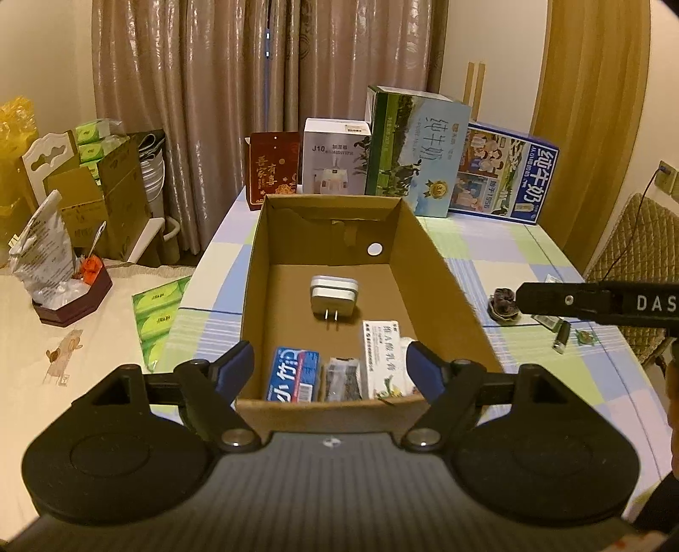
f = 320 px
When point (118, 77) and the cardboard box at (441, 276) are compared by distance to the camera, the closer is the cardboard box at (441, 276).
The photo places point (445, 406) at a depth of 0.07m.
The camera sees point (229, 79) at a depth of 1.27m.
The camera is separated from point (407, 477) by 0.05m.
